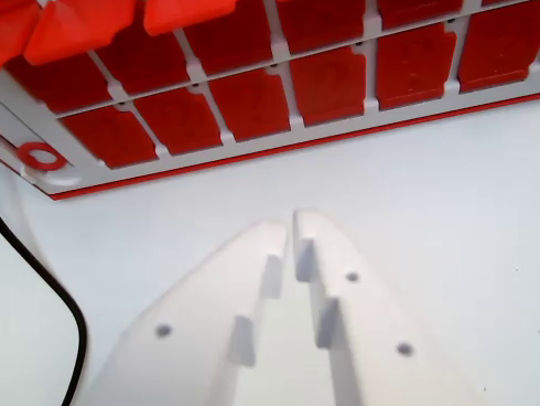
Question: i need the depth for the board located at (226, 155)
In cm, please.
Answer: It's roughly 18 centimeters from the lens.

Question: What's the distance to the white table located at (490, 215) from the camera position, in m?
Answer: It's about 0.17 meters away.

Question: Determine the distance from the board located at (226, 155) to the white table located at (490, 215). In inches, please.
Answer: That's roughly 5 inches.

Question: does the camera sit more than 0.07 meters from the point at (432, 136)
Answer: Yes.

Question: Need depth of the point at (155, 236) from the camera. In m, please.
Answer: Roughly 0.19 meters from the viewpoint.

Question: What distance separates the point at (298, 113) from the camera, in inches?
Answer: It's 6 inches away.

